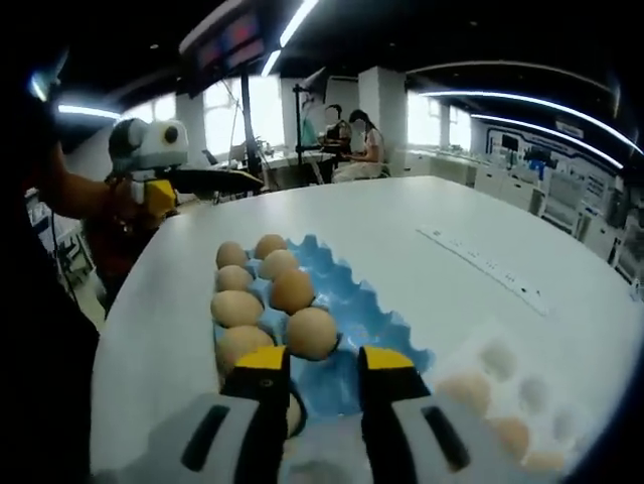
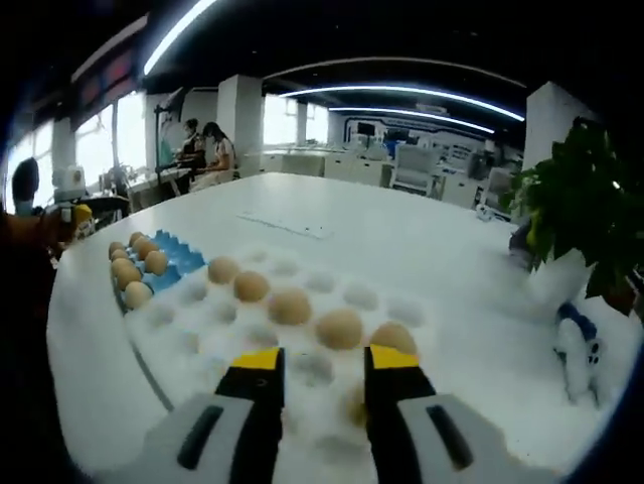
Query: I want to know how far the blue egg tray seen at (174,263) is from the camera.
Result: approximately 24.0 centimeters
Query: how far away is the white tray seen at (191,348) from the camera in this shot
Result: approximately 14.2 centimeters
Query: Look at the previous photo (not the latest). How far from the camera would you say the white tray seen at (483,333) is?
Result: approximately 16.0 centimeters
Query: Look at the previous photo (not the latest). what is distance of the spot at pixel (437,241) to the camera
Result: approximately 33.4 centimeters
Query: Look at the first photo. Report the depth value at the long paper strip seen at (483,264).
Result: approximately 26.4 centimeters
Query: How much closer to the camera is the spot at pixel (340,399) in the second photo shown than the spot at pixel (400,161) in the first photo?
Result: 310.0 centimeters
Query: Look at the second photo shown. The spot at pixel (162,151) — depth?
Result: approximately 130.5 centimeters
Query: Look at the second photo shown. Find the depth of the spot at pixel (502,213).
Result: approximately 171.9 centimeters
